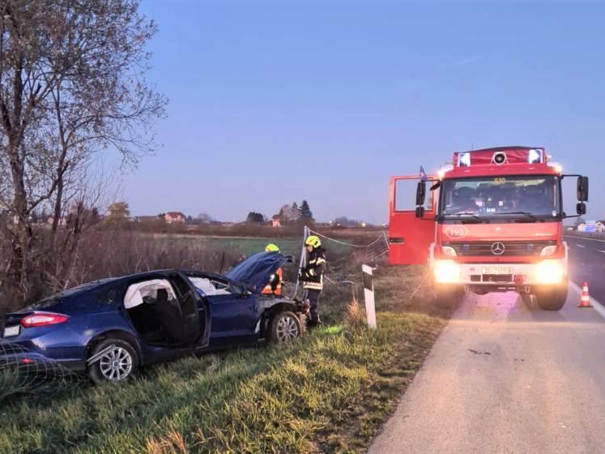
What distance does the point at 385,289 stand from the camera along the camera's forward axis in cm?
1273

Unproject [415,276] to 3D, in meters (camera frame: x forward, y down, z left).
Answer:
(15.93, 1.62, -3.64)

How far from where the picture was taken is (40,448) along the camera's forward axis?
11.7 ft

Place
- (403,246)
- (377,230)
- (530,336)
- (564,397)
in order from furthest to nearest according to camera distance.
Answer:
(377,230) → (403,246) → (530,336) → (564,397)

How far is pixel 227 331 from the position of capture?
6644 millimetres

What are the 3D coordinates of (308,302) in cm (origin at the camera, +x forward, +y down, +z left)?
(806, 126, -9)

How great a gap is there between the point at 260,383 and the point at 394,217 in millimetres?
7286

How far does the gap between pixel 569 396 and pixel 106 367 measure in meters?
4.82

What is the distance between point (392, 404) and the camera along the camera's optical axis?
4360 millimetres

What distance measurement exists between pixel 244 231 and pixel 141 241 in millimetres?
25552

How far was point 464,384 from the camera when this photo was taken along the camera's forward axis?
498cm

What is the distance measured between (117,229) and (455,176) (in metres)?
7.37

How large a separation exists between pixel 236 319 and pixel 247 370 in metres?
1.67

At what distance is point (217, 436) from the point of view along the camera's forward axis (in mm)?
3350

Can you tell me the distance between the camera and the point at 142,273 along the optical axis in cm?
625

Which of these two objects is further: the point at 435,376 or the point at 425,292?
the point at 425,292

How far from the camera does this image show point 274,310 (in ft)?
23.7

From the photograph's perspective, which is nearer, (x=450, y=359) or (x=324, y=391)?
(x=324, y=391)

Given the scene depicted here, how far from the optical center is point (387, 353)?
5944 millimetres

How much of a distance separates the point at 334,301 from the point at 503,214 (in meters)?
4.60

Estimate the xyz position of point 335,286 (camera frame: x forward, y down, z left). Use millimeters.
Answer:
(14989, 1832, -1012)

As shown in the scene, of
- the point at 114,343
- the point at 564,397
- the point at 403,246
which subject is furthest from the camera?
the point at 403,246

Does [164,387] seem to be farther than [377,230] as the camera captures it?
No
